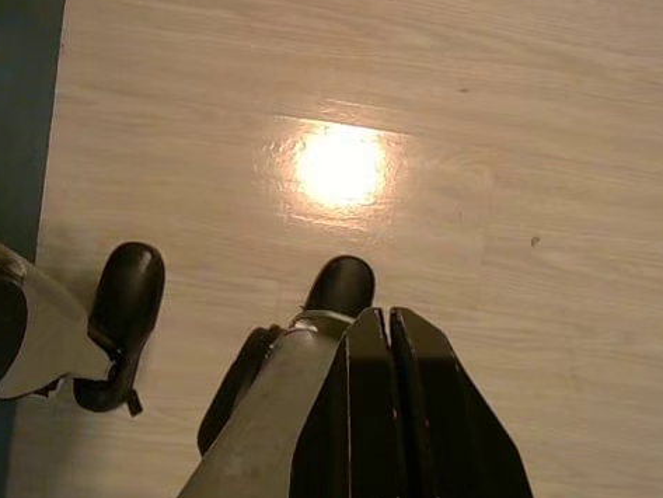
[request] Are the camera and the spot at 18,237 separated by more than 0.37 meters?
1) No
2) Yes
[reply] 2)
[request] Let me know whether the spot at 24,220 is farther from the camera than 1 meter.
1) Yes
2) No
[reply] 2)
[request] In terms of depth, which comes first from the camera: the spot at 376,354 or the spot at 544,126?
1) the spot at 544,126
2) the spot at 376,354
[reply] 2)
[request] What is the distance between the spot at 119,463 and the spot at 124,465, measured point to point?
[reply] 0.005 meters
